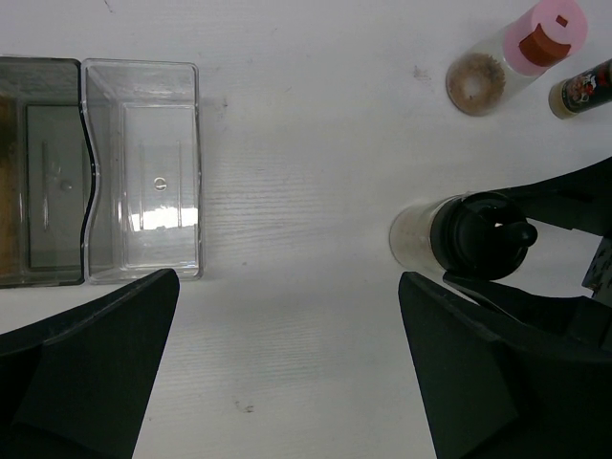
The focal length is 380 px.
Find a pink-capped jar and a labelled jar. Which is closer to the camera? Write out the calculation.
Pink-capped jar: at (535, 37), depth ≈ 26.8 cm
Labelled jar: at (584, 86), depth ≈ 34.6 cm
Depths: 26.8 < 34.6
Closer: pink-capped jar
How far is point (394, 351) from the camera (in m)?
0.352
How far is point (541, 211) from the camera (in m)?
0.252
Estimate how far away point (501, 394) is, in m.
0.072
